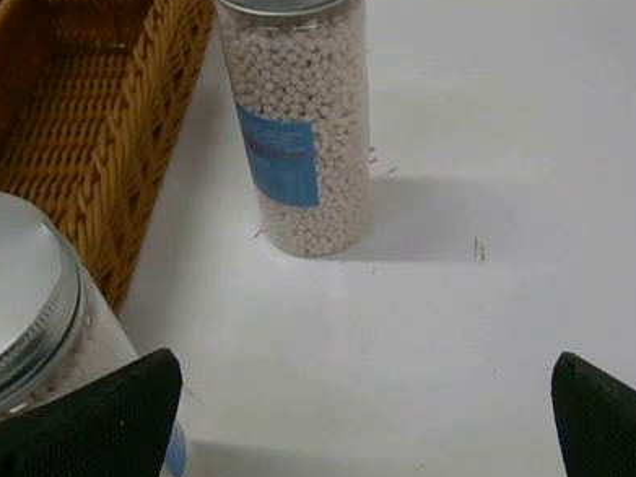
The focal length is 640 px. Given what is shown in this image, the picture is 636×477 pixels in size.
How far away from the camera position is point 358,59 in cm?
26.2

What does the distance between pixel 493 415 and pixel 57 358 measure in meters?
0.19

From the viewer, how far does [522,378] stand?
27.8cm

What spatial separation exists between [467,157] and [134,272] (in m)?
0.20

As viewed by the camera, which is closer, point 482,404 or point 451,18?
point 482,404

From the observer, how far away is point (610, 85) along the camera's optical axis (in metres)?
0.41

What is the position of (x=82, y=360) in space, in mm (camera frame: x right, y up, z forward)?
(-55, -29, 154)

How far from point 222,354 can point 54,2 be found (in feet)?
0.88

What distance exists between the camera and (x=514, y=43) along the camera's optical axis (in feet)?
1.46

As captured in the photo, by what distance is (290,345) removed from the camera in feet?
0.98

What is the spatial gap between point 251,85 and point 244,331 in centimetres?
11.5

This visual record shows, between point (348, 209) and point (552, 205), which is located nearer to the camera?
point (348, 209)

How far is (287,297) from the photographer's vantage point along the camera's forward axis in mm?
318

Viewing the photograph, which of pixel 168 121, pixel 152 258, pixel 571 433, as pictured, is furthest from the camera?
pixel 168 121

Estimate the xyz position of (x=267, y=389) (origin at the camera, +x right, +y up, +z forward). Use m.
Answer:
(-0.022, -0.068, 0.286)

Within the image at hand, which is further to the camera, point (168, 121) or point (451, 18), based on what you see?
point (451, 18)

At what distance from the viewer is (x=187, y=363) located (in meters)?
0.30

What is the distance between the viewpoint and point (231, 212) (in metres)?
0.36

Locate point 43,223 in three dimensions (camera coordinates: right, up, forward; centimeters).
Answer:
(-6.4, 0.3, 15.7)

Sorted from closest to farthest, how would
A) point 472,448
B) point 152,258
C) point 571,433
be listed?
1. point 571,433
2. point 472,448
3. point 152,258

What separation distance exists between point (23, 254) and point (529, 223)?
26.0 centimetres

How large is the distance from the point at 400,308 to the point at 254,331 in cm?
7.1

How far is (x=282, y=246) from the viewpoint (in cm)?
33.4
